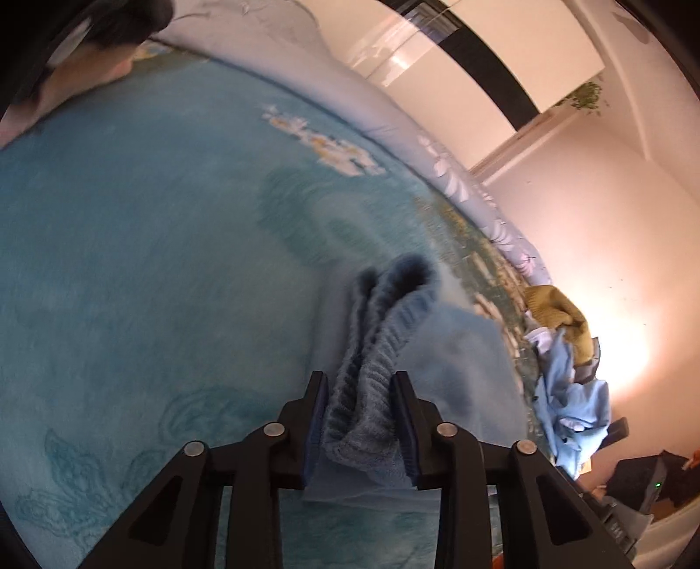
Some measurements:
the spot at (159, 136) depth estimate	15.8 cm
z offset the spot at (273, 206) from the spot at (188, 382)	10.1 cm
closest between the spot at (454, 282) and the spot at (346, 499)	the spot at (346, 499)
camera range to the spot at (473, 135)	154.4 cm
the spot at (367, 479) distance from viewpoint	10.6 cm
